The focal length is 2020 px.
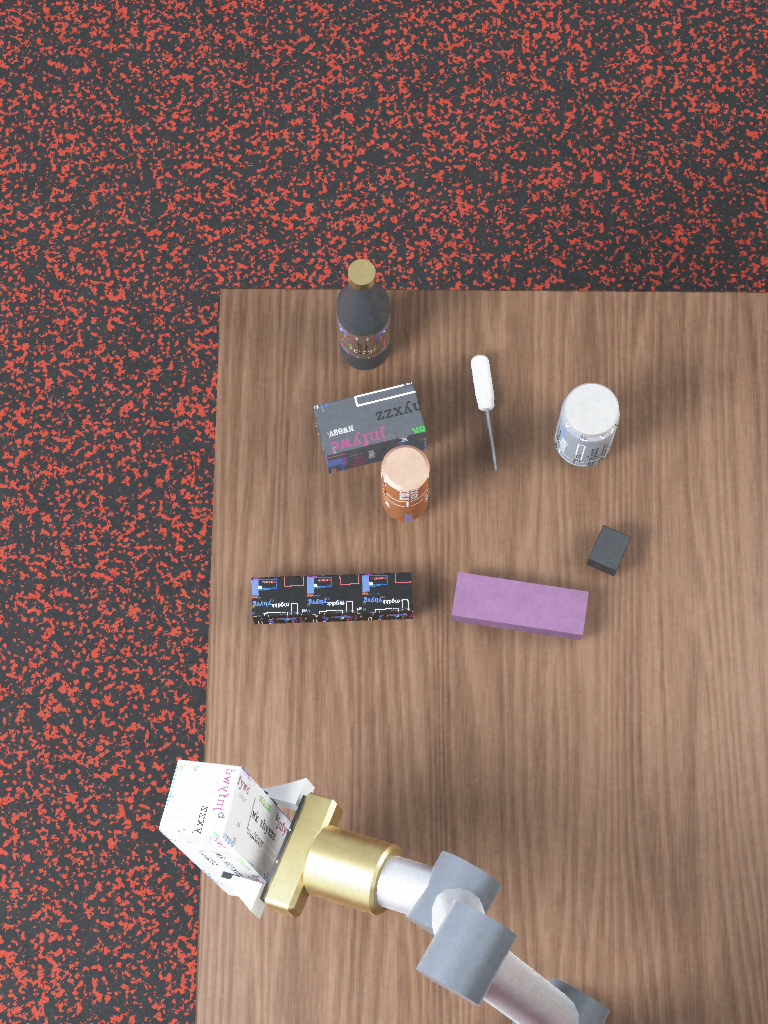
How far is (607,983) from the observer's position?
2.20 metres

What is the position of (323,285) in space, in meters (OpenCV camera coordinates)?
(-0.096, -0.361, 3.221)

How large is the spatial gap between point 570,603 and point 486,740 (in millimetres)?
181

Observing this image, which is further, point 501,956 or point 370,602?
point 370,602

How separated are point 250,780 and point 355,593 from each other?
14.38 inches

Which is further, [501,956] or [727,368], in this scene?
[727,368]

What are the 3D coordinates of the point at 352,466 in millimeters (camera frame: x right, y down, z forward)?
(-37, -53, 2357)

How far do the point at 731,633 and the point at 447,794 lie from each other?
37.4 cm

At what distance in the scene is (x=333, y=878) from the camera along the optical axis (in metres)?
1.94

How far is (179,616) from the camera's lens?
3.08 metres

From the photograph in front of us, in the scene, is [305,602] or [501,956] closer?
[501,956]

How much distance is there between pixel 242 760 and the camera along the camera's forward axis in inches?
89.46

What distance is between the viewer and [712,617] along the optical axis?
2313 mm

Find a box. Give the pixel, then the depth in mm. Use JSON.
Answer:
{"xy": [332, 598], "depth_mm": 2279}

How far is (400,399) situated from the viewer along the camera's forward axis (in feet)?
7.58

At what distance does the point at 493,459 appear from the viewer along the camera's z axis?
2.35 metres

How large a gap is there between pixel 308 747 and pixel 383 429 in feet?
1.21

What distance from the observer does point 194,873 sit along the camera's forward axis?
2973 mm
